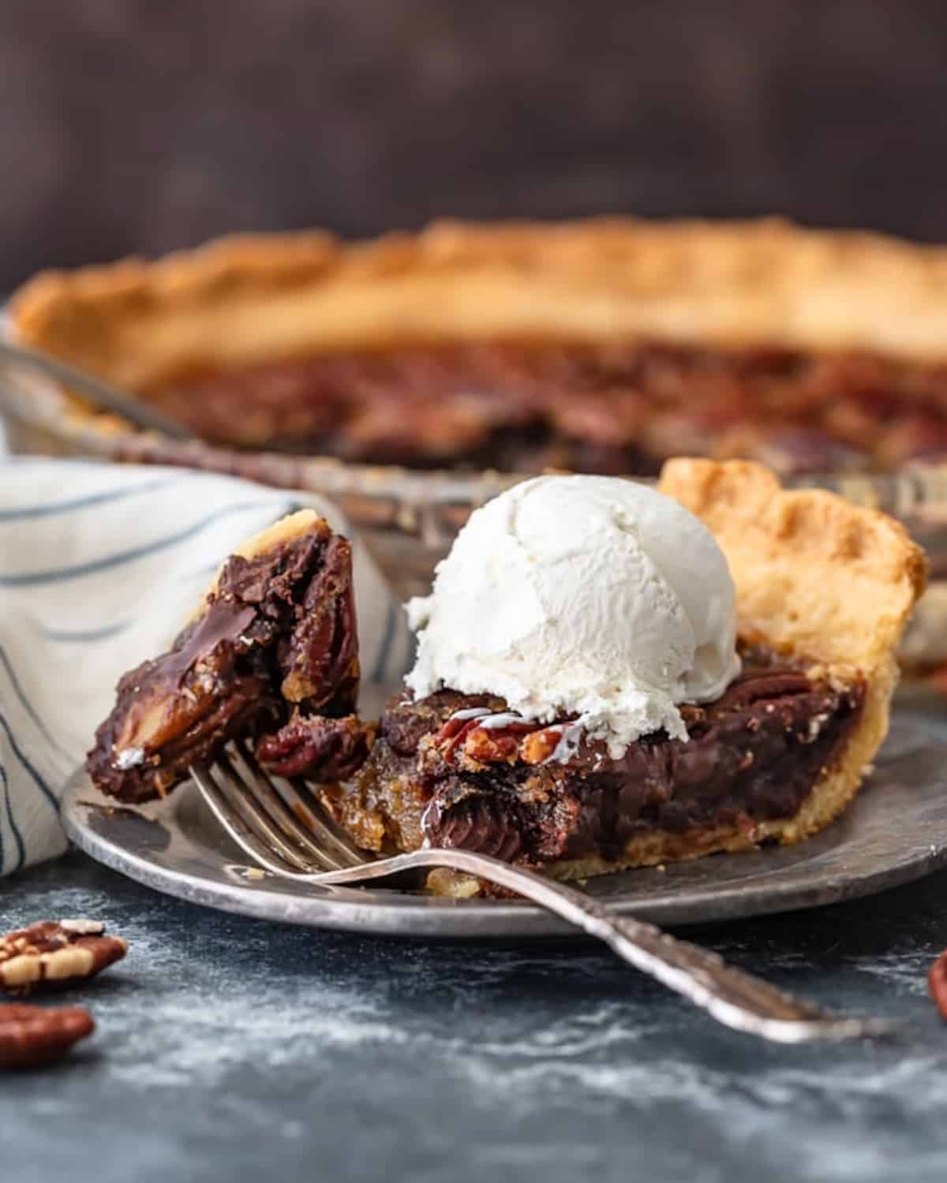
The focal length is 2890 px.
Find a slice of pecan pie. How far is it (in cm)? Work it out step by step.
Location: (731, 743)
Opposite edges: (372, 847), (921, 582)
Size in pixels = √((921 − 372)² + (847 − 582)²) = 610 px
True size ≈ 11.0 cm
Distance = focal length × true size ÷ size in pixels = 2890 × 11.0 ÷ 610 = 52.1 cm
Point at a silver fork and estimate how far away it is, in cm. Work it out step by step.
Location: (655, 953)
Opposite edges: (191, 773), (887, 1033)
Size in pixels = √((887 − 191)² + (1033 − 773)²) = 743 px
True size ≈ 12.2 cm
Distance = focal length × true size ÷ size in pixels = 2890 × 12.2 ÷ 743 = 47.5 cm
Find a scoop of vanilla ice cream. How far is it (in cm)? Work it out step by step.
Location: (582, 610)
Opposite edges: (413, 600), (735, 617)
Size in pixels = √((735 − 413)² + (617 − 600)²) = 322 px
True size ≈ 5.8 cm
Distance = focal length × true size ÷ size in pixels = 2890 × 5.8 ÷ 322 = 52.1 cm
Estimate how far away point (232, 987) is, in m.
0.476
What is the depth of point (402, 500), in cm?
66.8
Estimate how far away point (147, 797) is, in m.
0.523
